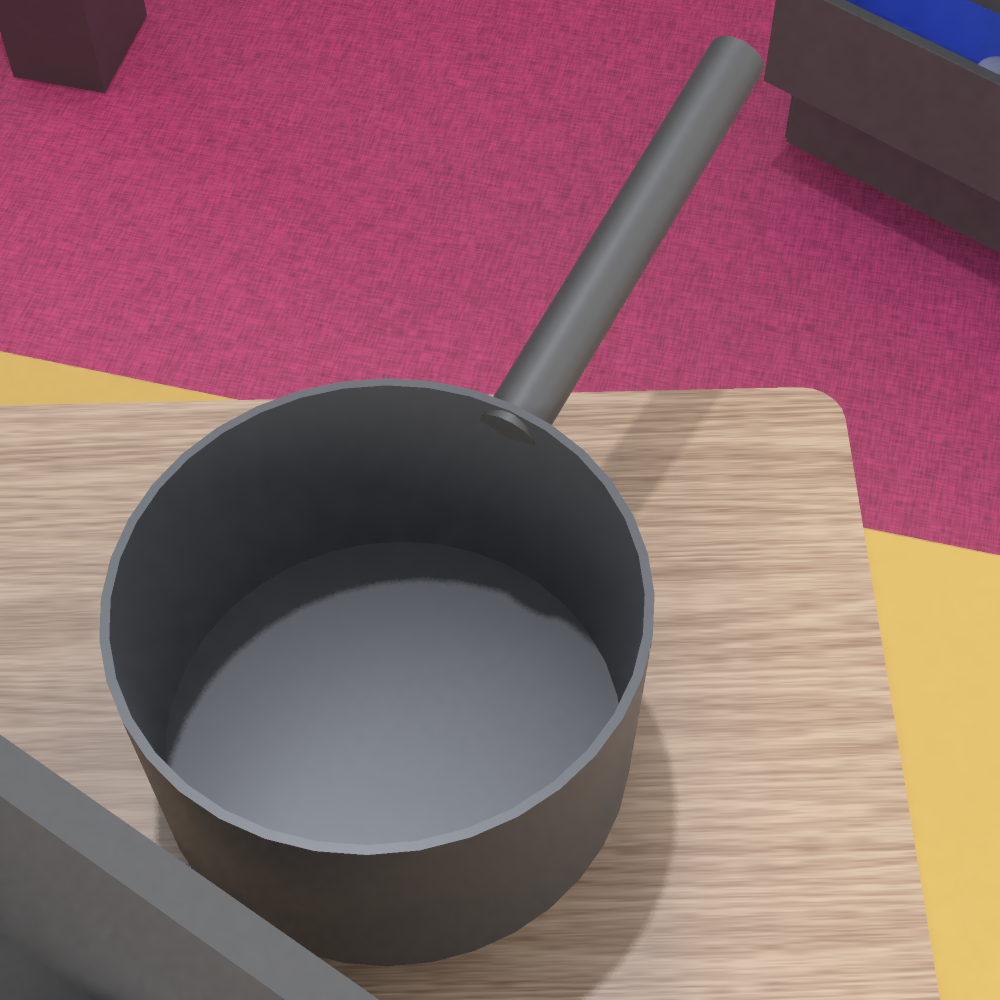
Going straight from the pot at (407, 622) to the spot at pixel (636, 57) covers 1.505 m.
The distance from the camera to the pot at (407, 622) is 0.661 m.
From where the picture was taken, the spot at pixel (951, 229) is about 1.901 m away.
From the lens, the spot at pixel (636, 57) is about 2.052 m away.
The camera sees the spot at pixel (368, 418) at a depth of 0.620 m.
